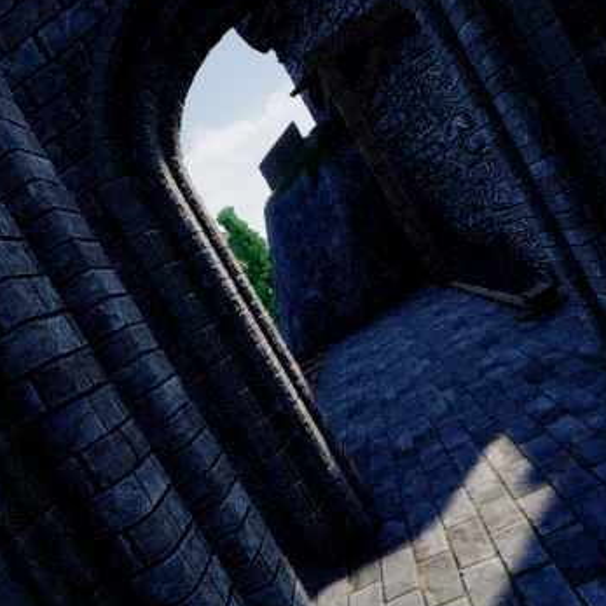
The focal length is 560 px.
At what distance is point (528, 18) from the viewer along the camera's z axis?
2.77m

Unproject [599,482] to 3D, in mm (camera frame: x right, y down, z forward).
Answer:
(1347, 833, 2606)

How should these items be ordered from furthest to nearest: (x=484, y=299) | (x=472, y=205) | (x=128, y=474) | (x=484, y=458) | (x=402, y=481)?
1. (x=472, y=205)
2. (x=484, y=299)
3. (x=402, y=481)
4. (x=484, y=458)
5. (x=128, y=474)

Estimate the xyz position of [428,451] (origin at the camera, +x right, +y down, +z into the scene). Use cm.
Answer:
(87, 106, 393)

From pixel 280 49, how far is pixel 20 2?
545 inches

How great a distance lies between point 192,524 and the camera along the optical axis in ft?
4.51

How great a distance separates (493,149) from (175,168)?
1.91 meters

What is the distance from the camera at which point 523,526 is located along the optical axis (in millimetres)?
2570

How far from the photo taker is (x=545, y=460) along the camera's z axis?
3.03 meters

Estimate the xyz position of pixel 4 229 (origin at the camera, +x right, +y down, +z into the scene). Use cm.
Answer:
(-71, -17, 130)

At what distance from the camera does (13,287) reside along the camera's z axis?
121 centimetres

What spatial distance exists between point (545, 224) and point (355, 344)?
694 centimetres

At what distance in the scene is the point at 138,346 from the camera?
5.17 ft

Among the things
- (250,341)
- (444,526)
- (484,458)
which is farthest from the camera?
(484,458)

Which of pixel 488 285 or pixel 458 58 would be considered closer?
pixel 458 58

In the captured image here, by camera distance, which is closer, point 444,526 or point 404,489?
point 444,526

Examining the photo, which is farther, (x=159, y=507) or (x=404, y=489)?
(x=404, y=489)

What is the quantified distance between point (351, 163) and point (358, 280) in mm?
2555

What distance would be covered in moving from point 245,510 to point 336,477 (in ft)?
5.47

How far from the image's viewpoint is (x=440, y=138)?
13.0 meters

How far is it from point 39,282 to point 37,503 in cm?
52

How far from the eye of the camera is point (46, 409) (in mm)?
1200

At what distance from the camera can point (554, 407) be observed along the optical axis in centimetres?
359
